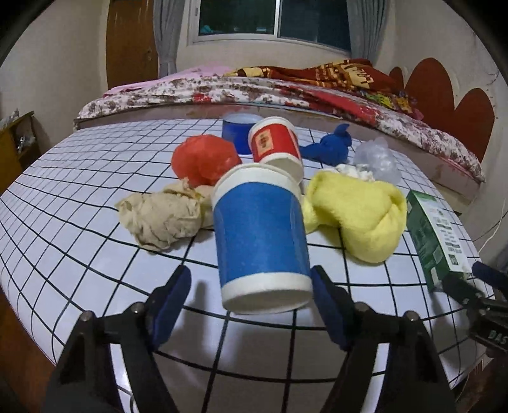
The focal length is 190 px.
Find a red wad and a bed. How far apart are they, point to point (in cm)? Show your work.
Red wad: pixel (203, 159), depth ≈ 15.6 cm
Bed: pixel (286, 91), depth ≈ 44.7 cm
Offset across the image ≈ 32.5 cm
Depth offset = 44.7 - 15.6 = 29.1 cm
Distance = √(offset across the image² + depth offset²) = √(32.5² + 29.1²) = 43.6 cm
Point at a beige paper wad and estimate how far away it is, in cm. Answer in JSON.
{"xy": [162, 216], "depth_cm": 14.2}
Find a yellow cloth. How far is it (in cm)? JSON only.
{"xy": [359, 216], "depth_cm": 12.8}
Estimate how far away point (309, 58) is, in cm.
134.8
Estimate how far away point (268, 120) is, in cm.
22.6
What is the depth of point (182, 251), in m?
0.157
